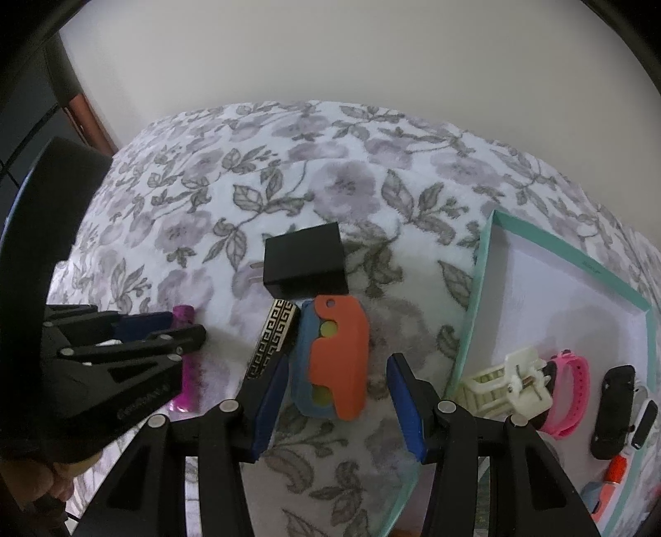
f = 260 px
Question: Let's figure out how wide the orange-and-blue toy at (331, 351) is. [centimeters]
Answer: 4.2

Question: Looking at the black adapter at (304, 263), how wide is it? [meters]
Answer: 0.051

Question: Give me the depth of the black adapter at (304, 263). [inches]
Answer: 5.9

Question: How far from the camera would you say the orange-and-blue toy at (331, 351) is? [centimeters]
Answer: 13.4

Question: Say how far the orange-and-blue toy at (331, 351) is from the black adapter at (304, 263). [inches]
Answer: 2.1

